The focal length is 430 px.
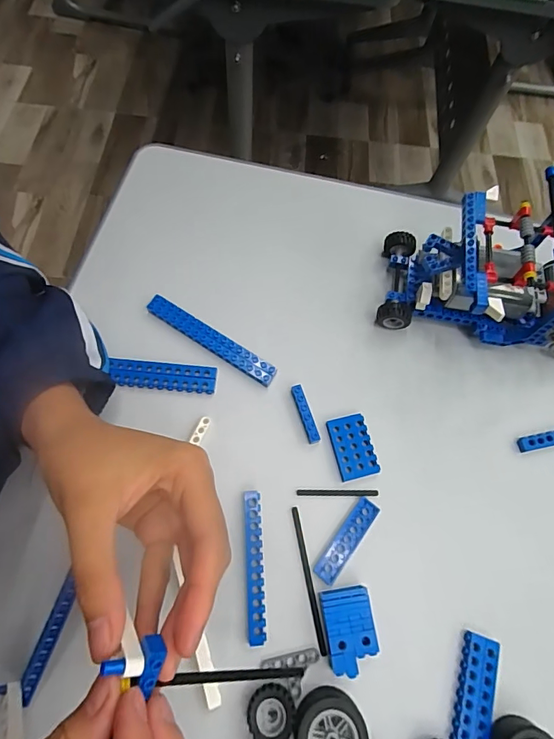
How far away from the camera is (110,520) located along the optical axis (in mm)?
208

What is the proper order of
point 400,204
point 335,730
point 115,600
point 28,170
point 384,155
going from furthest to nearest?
point 384,155 → point 28,170 → point 400,204 → point 335,730 → point 115,600

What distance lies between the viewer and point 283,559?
0.325 metres

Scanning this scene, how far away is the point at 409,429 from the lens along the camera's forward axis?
1.174 feet

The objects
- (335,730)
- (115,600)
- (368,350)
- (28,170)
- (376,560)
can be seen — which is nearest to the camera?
(115,600)

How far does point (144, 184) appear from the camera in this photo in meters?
0.460

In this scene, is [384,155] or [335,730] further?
[384,155]

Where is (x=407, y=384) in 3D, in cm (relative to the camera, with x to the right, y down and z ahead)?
(11.2, 1.1, 37.2)

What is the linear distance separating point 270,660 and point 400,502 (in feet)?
0.455

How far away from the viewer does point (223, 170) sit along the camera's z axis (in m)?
0.445

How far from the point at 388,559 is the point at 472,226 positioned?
0.853 feet

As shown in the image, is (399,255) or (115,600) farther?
(399,255)

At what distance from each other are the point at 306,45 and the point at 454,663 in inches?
61.73

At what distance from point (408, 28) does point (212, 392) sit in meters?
1.387

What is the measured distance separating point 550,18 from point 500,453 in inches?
26.45

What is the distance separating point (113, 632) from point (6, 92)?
1685 mm

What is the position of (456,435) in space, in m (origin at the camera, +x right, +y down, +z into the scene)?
(0.148, 0.052, 0.360)

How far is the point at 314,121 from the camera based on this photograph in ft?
4.570

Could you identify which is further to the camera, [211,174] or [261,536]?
[211,174]

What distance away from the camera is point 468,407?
36.8cm

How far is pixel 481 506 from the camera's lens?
1.130 feet

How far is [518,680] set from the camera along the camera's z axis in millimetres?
307

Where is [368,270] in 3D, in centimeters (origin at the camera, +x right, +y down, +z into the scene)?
(8.8, -9.6, 40.5)
